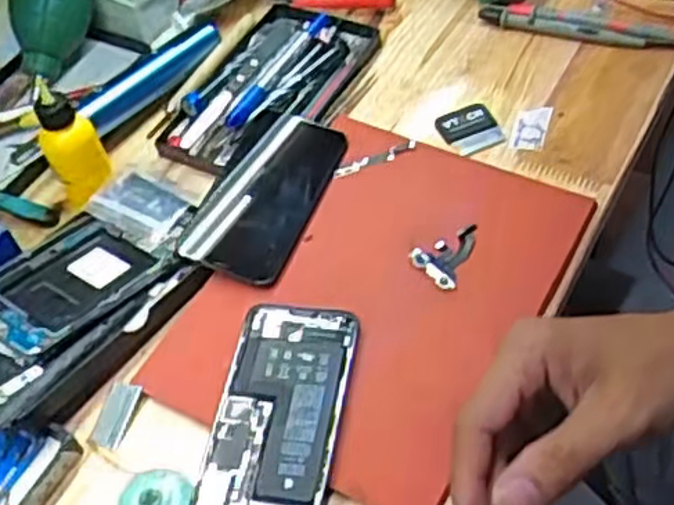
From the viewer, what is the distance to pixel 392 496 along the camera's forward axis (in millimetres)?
470

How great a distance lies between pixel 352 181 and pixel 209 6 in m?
0.227

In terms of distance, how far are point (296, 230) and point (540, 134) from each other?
189 millimetres

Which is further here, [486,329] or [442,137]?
[442,137]

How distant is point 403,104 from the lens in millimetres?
654

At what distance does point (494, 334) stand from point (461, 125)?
0.568 ft

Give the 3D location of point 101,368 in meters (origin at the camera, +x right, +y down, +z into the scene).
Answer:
(-0.137, 0.068, 0.522)

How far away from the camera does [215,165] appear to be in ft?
2.080

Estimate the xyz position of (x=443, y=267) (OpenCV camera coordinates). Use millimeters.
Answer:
(66, 9, 550)

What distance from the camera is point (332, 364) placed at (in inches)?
20.12

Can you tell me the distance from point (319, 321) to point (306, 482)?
0.101 m

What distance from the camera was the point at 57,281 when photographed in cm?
55.4

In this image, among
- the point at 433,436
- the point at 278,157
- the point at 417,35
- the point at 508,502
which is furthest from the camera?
the point at 417,35

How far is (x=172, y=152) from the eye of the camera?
0.638m

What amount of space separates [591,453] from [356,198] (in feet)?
0.927

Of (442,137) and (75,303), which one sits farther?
(442,137)

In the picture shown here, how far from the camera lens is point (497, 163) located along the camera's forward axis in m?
0.607

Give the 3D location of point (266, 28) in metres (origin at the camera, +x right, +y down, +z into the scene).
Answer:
(-0.057, -0.180, 0.716)

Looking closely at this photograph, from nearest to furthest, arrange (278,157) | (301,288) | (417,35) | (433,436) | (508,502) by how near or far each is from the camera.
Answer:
(508,502), (433,436), (301,288), (278,157), (417,35)

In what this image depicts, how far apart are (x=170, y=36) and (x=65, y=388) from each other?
1.080ft

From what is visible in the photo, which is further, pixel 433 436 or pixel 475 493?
pixel 433 436

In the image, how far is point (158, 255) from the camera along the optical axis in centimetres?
57.2

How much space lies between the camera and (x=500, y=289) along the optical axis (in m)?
0.543
